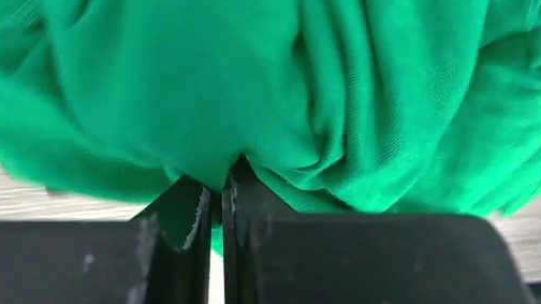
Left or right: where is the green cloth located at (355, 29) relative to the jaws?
right
